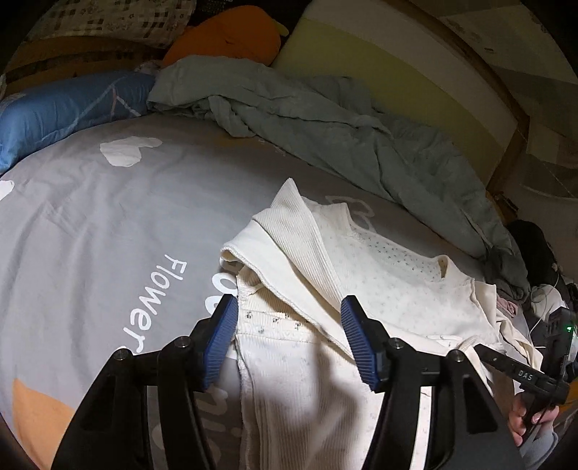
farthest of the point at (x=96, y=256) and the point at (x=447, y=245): the point at (x=447, y=245)
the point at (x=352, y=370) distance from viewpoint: 5.5 inches
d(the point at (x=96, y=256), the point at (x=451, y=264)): 20.3 inches
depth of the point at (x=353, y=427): 4.2 inches
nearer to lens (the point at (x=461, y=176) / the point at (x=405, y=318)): the point at (x=405, y=318)
